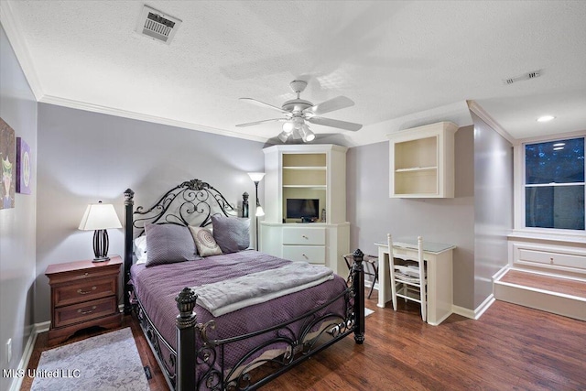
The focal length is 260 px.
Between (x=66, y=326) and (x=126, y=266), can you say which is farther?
(x=126, y=266)

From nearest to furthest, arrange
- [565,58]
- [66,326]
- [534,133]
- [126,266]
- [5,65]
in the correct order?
1. [5,65]
2. [565,58]
3. [66,326]
4. [126,266]
5. [534,133]

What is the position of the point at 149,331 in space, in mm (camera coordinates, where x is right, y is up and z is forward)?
(-1201, -1144, 2213)

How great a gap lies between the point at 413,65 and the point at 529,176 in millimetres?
4175

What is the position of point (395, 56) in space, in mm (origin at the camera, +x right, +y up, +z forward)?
(787, 1073, 2035)

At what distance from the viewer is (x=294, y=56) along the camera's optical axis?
203cm

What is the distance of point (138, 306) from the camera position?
107 inches

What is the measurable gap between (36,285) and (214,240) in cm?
183

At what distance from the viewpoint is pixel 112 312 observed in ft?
9.21

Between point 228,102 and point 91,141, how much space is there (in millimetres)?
1681

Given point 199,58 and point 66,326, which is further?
point 66,326

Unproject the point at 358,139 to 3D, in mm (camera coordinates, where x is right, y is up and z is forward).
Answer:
(1070, 913, 4316)

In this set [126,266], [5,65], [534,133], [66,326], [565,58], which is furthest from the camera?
[534,133]

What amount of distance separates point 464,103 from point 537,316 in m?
2.70

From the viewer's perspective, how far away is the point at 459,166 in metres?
3.24

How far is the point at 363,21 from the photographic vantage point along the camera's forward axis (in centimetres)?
163

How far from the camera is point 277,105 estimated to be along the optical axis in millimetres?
3082

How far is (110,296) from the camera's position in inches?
110

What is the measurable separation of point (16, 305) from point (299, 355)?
2264mm

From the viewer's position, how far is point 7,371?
1712 mm

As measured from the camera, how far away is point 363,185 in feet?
14.3

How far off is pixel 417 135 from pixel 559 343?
2550 millimetres

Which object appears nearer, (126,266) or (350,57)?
(350,57)
